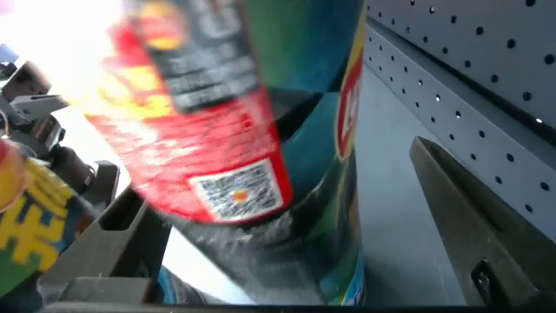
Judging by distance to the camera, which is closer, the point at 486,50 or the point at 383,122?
the point at 486,50

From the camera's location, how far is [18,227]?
0.304 feet

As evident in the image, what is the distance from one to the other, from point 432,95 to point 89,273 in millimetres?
272

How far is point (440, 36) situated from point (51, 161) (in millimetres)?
549

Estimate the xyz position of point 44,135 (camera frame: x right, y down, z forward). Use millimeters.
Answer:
(-352, -31, 429)

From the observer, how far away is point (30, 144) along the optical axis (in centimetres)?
41.0

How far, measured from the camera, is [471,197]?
87 mm

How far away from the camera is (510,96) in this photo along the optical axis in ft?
0.643

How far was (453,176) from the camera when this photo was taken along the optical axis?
0.096 metres

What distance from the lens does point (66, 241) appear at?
108 mm

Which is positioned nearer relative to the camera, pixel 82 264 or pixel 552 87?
pixel 82 264

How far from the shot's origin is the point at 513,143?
0.187 metres

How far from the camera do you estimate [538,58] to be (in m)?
0.173

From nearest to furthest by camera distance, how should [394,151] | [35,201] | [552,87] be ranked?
[35,201]
[552,87]
[394,151]

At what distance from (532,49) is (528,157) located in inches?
2.66

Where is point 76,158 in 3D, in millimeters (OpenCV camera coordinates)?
(-347, 5, 492)

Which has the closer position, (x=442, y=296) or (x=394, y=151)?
(x=442, y=296)

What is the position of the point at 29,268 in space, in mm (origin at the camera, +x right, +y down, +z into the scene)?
(-79, 36, 91)

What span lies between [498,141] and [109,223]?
23.6 centimetres

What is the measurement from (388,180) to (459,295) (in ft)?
0.312

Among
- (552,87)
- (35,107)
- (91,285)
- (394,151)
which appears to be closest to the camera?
(91,285)

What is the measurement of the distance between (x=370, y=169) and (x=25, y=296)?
0.767 ft

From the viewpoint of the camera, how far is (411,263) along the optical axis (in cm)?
19.5
